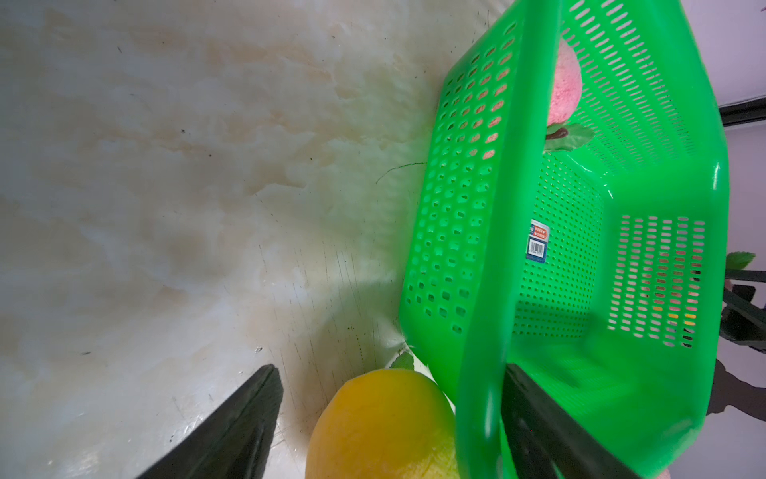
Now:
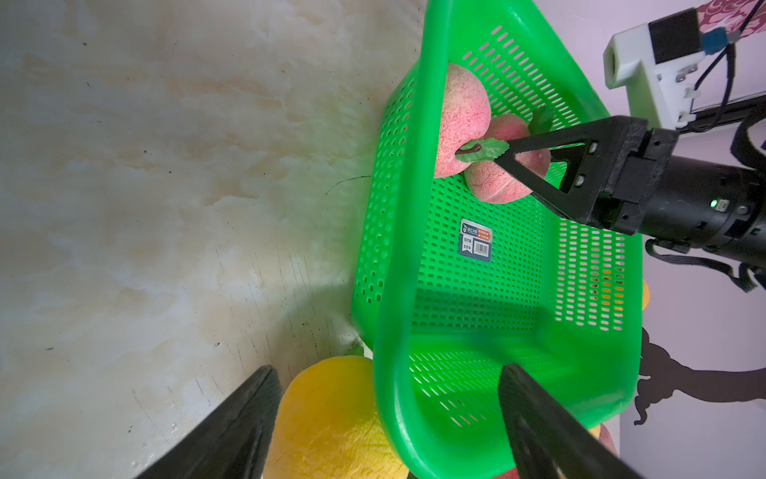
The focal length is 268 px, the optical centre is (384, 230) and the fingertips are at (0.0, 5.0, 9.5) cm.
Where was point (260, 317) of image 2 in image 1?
[304, 320]
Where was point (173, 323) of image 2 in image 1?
[214, 326]
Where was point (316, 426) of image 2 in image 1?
[364, 453]
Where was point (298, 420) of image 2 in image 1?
[344, 441]
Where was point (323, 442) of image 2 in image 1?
[372, 474]
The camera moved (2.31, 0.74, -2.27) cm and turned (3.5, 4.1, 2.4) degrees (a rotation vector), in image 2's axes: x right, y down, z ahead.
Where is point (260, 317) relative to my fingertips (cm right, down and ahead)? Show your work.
Same point in image 1: (304, 320)
Lens distortion: small
With the camera's turn undone = (304, 320) rotated by (-3.5, -4.1, -2.4) degrees = (285, 345)
Disparity in y = 345 - 317 = 28 px
Pixels from centre = 345 - 230 = 115 px
Depth = (focal length × move down - pixels from centre × move ahead) / disparity = (268 × 0.74 - 115 × (-2.27)) / 28 = (198.32 - (-261.05)) / 28 = 459.37 / 28 = 16.4 cm
Right of the camera ≈ -7.6 cm
Down from the camera ≈ 4.9 cm
Offset = (right, down, depth) - fingertips = (-7.6, 4.9, 16.4) - (0.0, 5.0, 9.5) = (-7.6, -0.1, 6.9) cm
Between the fingers? no
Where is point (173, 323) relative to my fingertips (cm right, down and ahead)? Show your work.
Same point in image 1: (214, 326)
Lens distortion: small
With the camera's turn undone = (214, 326) rotated by (-3.5, -4.1, -2.4) degrees = (186, 358)
Disparity in y = 358 - 323 = 35 px
Pixels from centre = 358 - 230 = 128 px
Depth = (focal length × move down - pixels from centre × move ahead) / disparity = (268 × 0.74 - 128 × (-2.27)) / 35 = (198.32 - (-290.56)) / 35 = 488.88 / 35 = 14.0 cm
Right of the camera ≈ -11.1 cm
Down from the camera ≈ 4.5 cm
Offset = (right, down, depth) - fingertips = (-11.1, 4.5, 14.0) - (0.0, 5.0, 9.5) = (-11.1, -0.5, 4.5) cm
Between the fingers? no
